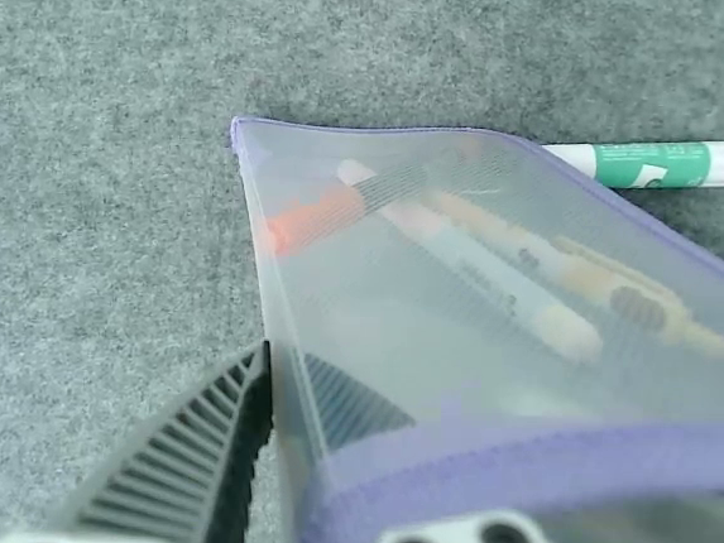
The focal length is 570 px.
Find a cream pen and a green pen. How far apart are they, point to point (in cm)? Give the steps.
Cream pen: at (484, 273), depth ≈ 19.5 cm
Green pen: at (642, 164), depth ≈ 24.5 cm
Difference in the image plane ≈ 9.4 cm
Depth difference = 24.5 - 19.5 = 5.0 cm
Total distance = √(difference in the image plane² + depth difference²) = √(9.4² + 5.0²) = 10.6 cm
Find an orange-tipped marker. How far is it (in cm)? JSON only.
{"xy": [313, 216], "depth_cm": 21.1}
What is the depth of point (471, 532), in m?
0.07
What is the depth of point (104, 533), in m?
0.08
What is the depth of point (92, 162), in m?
0.28
